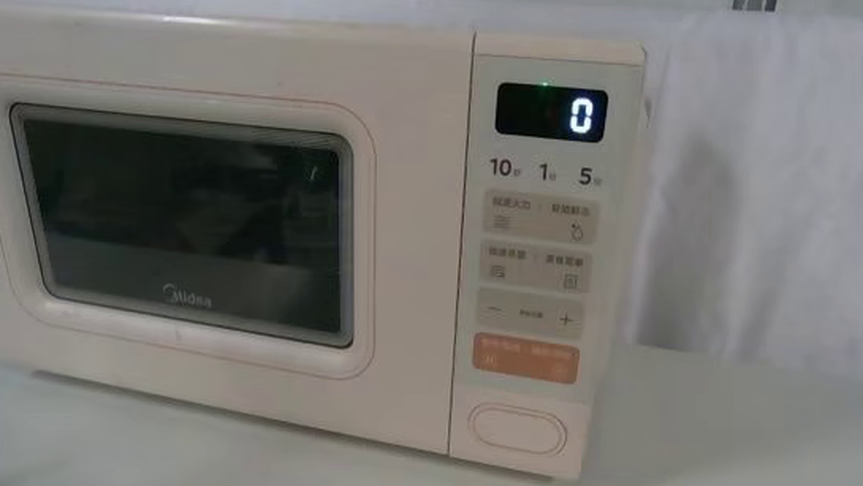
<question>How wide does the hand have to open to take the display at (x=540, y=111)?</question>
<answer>In reality, the display at (x=540, y=111) is 0.024 meters wide.</answer>
